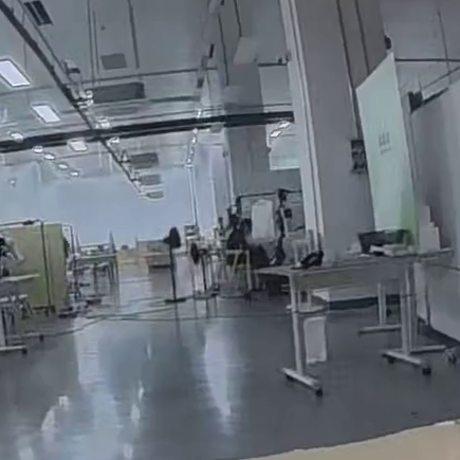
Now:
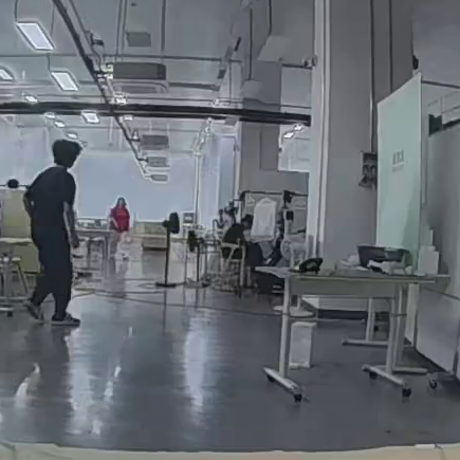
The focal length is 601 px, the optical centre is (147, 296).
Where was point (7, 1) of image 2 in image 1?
out of view
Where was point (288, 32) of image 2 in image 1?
[258, 32]
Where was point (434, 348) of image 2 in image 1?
[448, 323]
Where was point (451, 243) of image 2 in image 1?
[449, 216]
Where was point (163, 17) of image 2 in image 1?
[134, 36]
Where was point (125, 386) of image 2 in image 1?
[150, 406]
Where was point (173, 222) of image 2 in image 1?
[174, 237]
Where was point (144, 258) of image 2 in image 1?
[150, 277]
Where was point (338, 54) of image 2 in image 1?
[311, 46]
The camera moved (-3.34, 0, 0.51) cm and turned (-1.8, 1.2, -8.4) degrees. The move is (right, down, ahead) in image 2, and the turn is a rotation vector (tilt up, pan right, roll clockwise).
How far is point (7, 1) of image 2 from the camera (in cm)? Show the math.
Match in image 1: out of view, so can't triangulate
Estimated depth ≈ 714.7 cm
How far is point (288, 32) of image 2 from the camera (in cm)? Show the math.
Match in image 1: (258, 32)
Lens distortion: too large to triangulate
Estimated depth ≈ 706.9 cm
